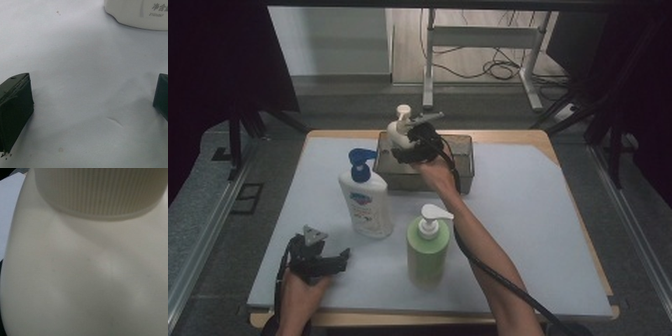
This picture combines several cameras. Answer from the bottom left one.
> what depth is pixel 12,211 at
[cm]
31.5 cm
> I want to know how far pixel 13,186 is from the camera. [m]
0.357 m
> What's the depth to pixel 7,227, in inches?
11.5 in
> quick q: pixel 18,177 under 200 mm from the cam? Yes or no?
No
